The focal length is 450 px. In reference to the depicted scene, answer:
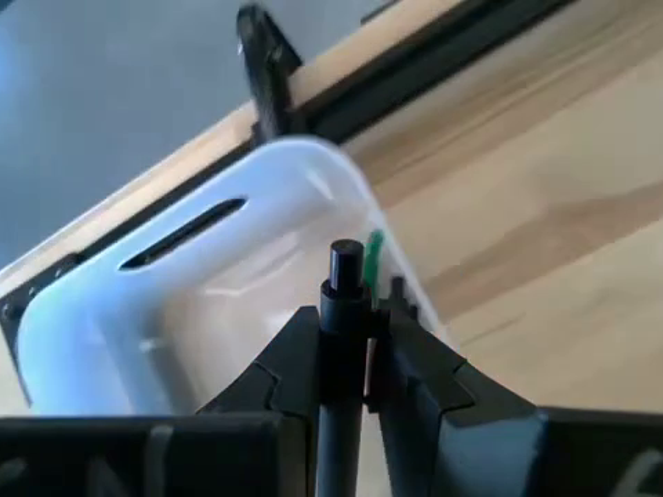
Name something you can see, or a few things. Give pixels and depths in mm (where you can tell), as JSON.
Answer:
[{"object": "dark stick", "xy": [399, 293]}, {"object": "black pen", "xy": [343, 297], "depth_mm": 88}]

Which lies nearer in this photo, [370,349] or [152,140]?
[370,349]

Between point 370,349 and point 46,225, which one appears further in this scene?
point 46,225

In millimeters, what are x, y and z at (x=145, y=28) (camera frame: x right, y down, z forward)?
(-469, -556, 1102)

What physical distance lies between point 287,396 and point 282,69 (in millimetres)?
184

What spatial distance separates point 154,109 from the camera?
1079 mm

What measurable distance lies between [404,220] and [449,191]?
0.023m

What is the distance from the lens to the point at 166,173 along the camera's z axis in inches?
9.09

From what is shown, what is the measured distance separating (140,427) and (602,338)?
19.4cm

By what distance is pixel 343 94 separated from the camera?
20.6 centimetres

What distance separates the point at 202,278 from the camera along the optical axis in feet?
0.731

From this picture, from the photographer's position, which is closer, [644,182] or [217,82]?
[644,182]

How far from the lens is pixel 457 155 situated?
0.657 feet

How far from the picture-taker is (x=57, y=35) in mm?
1167

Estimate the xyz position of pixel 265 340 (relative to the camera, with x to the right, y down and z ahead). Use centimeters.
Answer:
(-3.2, 4.5, 21.6)

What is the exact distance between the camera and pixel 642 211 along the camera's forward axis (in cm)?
18.2

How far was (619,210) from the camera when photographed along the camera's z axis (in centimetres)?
18.4
